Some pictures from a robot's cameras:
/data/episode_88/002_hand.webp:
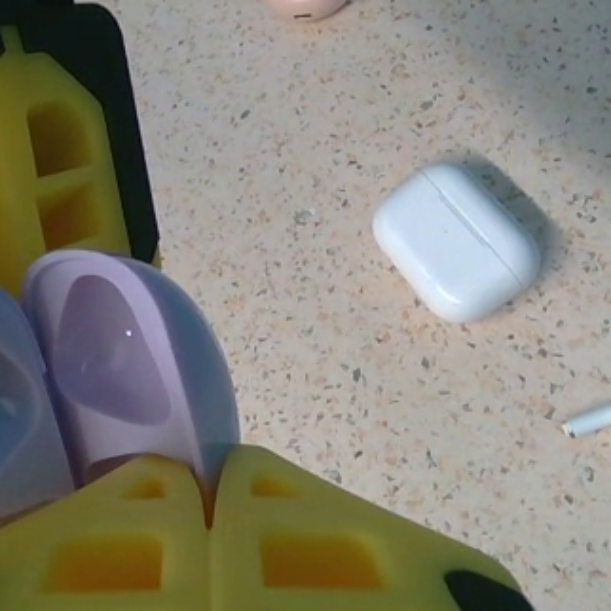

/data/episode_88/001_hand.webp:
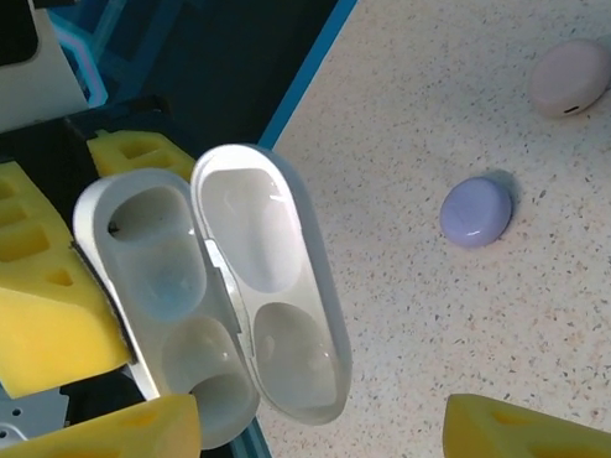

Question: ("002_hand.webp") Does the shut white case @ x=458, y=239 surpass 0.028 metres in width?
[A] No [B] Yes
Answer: B

